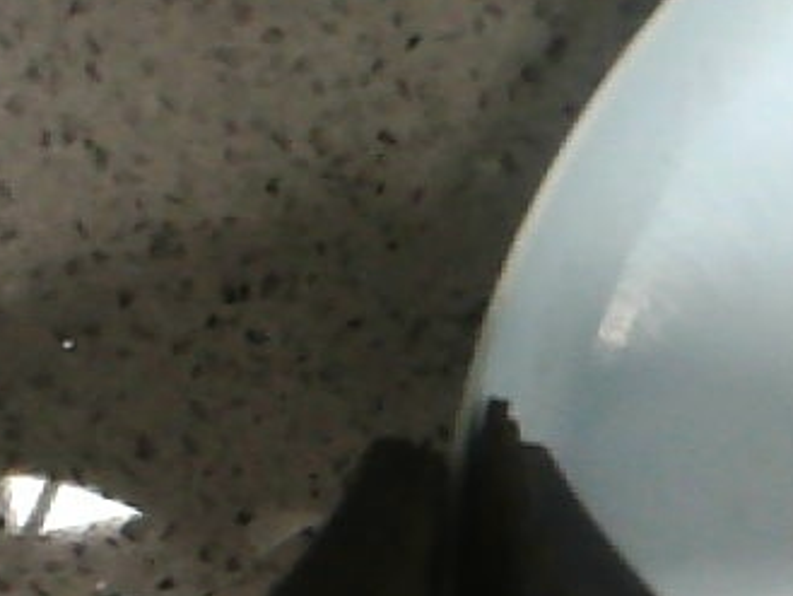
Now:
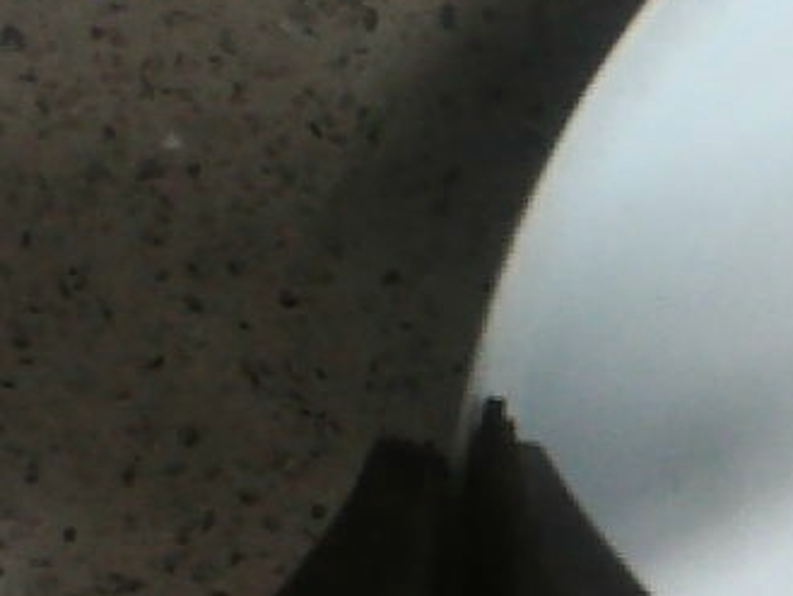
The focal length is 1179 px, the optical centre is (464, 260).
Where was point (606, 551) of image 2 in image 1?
on the gripper
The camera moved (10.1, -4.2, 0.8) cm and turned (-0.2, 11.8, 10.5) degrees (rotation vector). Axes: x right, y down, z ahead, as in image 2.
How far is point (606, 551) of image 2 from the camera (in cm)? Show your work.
Same point in image 1: it moves with the camera, so can't triangulate
Depth by eye ≈ 9.7 cm
